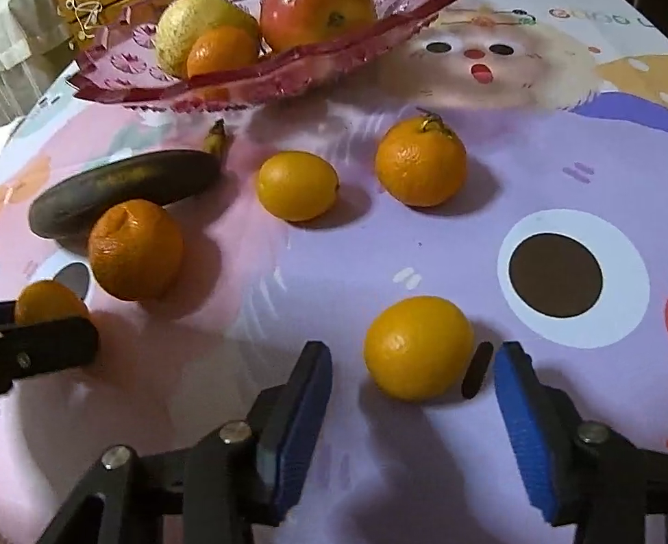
Pick the nearer of the point at 120,116 and the point at 604,394.
The point at 604,394.
Estimate depth: the point at 317,526. [cm]
12.0 centimeters.
What distance is the point at 59,245 from the camera at in cm?
22.1 centimeters.
From where the camera is, is the point at 492,405 the more distant one compared to the point at 592,452? Answer yes or no.
Yes.
Say the depth of the point at 119,141. [cm]
26.7 centimeters.
